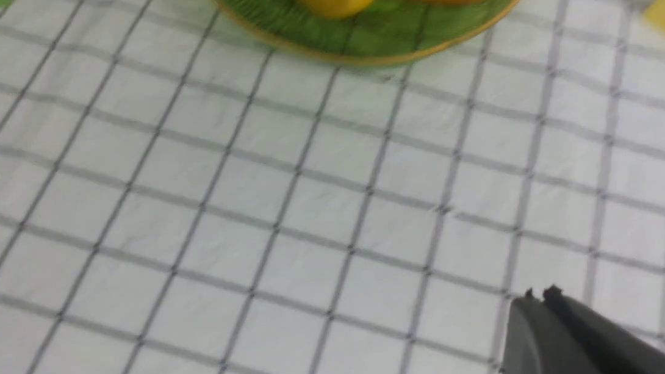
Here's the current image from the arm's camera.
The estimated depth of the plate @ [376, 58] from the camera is 38cm.
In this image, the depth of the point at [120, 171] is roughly 36cm.
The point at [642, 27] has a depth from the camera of 44cm.
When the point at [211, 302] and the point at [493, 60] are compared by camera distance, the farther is the point at [493, 60].
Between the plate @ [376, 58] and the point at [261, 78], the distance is 8cm.
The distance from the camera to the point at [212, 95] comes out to 39cm.
